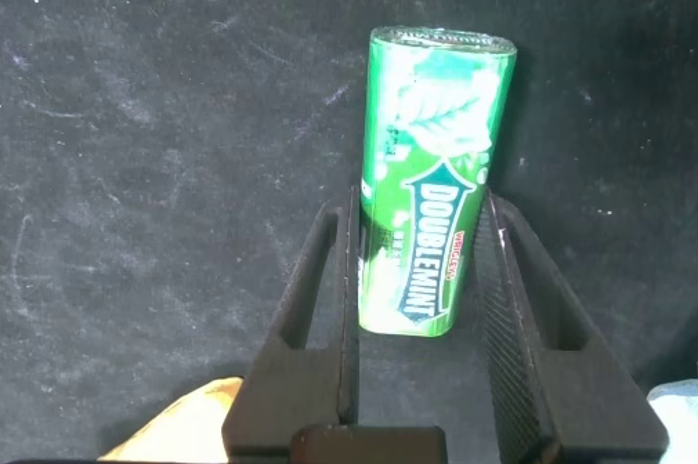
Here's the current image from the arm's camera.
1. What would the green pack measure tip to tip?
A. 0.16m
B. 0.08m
B
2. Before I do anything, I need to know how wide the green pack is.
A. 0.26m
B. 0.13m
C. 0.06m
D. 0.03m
D
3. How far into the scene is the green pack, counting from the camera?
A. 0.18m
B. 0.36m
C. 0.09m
C
